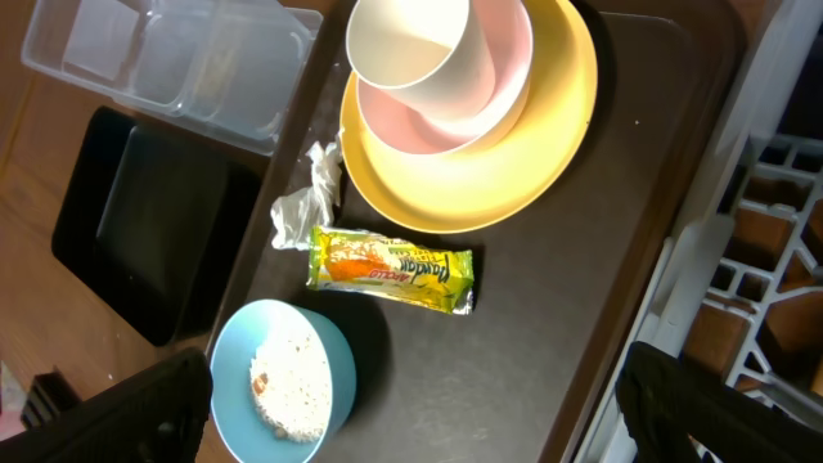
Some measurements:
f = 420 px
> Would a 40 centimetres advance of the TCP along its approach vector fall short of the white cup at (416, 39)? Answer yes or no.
no
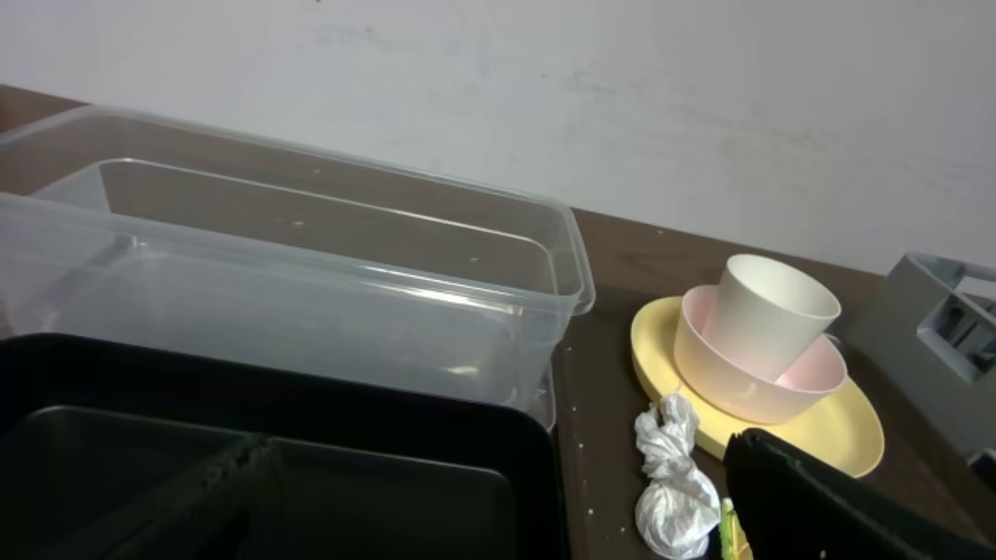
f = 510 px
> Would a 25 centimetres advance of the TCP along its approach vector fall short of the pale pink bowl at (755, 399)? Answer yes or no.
no
